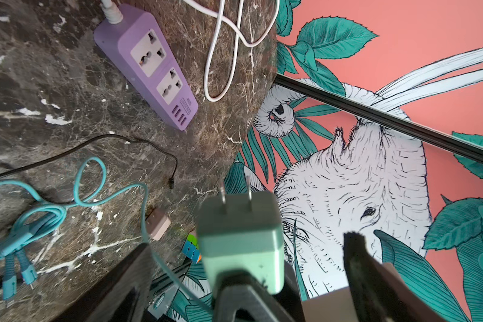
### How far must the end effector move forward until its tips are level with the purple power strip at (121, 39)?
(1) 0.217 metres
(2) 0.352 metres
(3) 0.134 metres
3

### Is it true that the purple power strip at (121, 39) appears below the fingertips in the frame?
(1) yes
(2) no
2

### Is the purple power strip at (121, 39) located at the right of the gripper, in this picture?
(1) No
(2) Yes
1

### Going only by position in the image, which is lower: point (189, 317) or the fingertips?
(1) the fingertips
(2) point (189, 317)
2

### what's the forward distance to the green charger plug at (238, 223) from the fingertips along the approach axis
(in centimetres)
0.5 centimetres

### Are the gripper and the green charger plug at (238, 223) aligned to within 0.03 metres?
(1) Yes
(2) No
1

